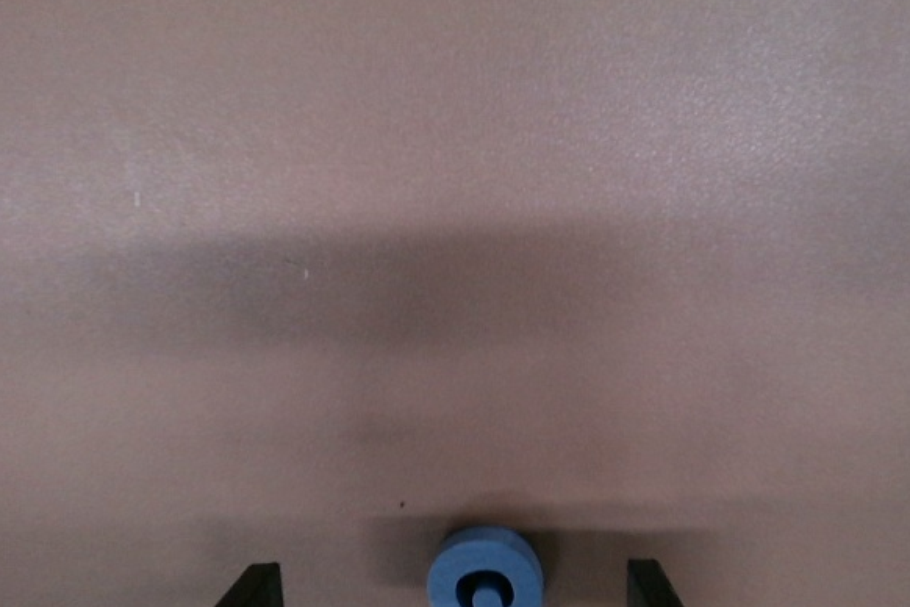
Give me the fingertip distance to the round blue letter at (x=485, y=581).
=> From the end effector fingertips to the round blue letter at (x=485, y=581) it is 9 mm.
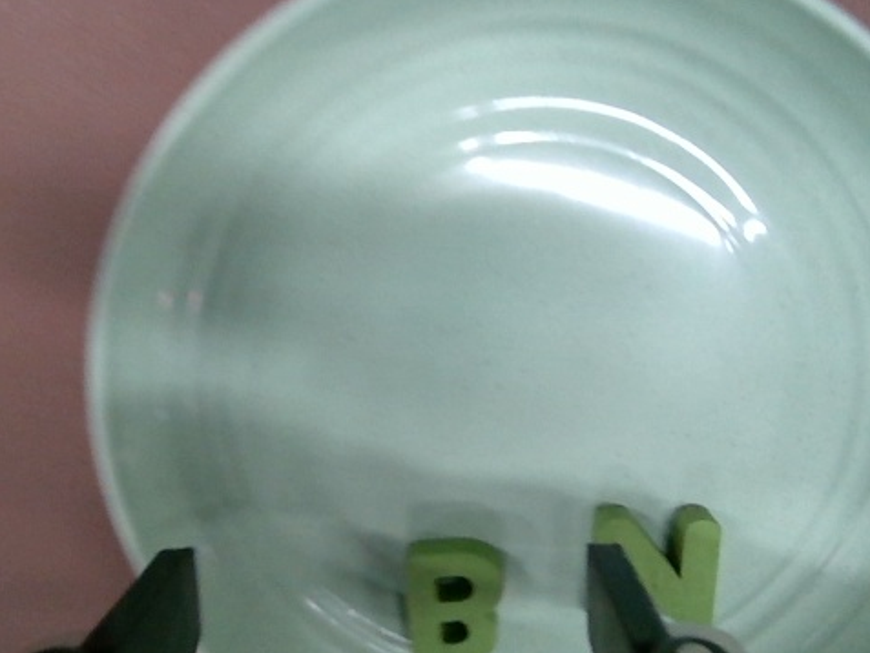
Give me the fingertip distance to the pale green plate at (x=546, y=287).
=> From the end effector fingertips to the pale green plate at (x=546, y=287) it is 74 mm.
